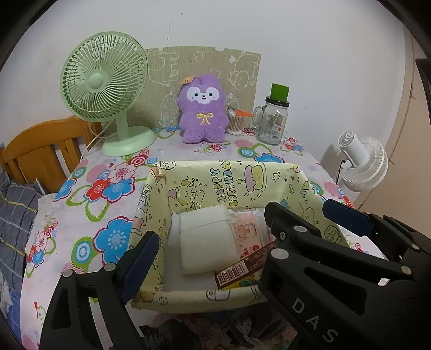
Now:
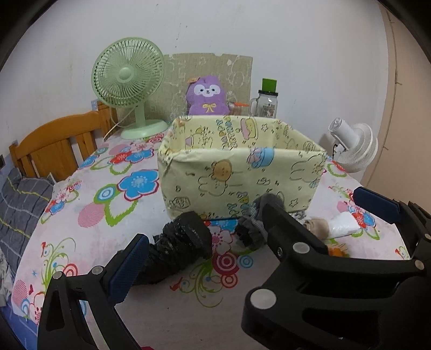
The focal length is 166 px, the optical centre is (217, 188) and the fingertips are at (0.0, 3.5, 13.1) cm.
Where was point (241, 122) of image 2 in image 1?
[245, 170]
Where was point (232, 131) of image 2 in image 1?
[231, 182]
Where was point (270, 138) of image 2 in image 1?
[280, 188]
